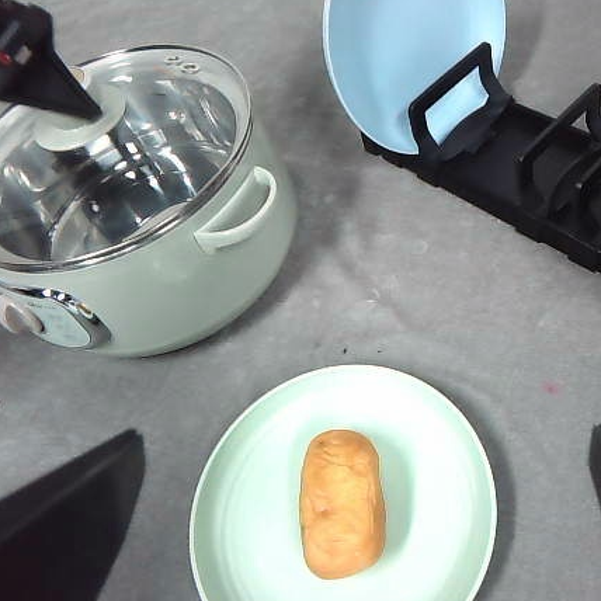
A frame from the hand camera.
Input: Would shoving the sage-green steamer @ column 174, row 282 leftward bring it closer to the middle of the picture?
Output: no
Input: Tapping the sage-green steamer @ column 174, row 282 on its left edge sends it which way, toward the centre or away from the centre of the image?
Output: toward the centre
